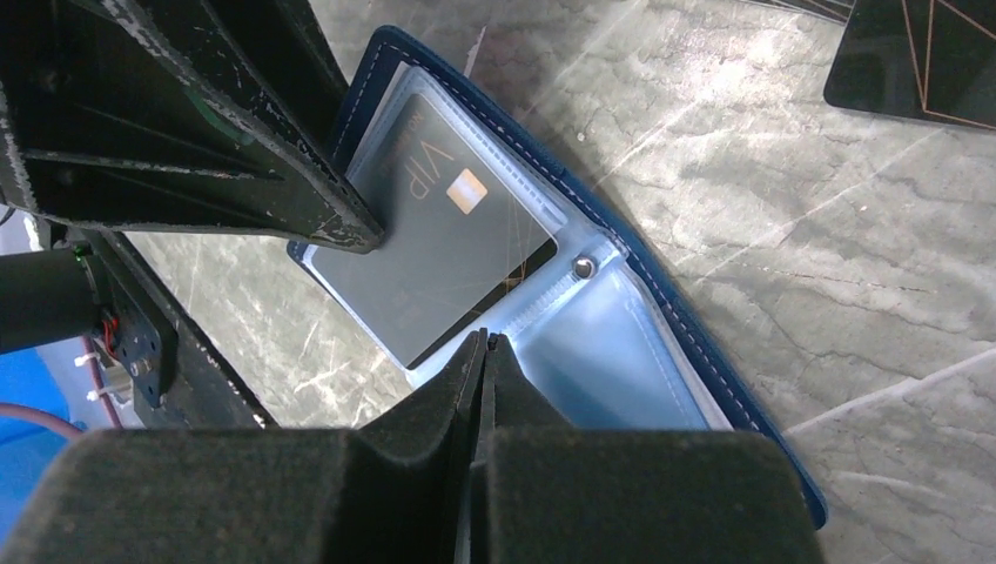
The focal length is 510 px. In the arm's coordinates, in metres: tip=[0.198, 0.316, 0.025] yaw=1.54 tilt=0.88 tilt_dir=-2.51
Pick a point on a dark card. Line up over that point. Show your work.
Dark card: at (468, 243)
Where the gripper would land: (519, 330)
Offset right in the picture ≈ -0.006 m
Offset up in the picture ≈ 0.029 m
Picture right, in the arm's axes = (cos(yaw), sin(yaw)) = (cos(1.54), sin(1.54)) = (0.031, 1.000)
Picture up, in the arm's axes = (-sin(yaw), cos(yaw)) = (-1.000, 0.031)
Move = offset right × picture right + offset up × picture up = -0.006 × (0.031, 1.000) + 0.029 × (-1.000, 0.031) = (-0.029, -0.005) m
Goal = tip + move = (0.198, 0.316) + (-0.029, -0.005) = (0.169, 0.311) m
Length of the move = √((-0.029)² + (-0.005)²) = 0.029 m
Lined up already (within 0.02 m)? 0.029 ≥ 0.02, so no
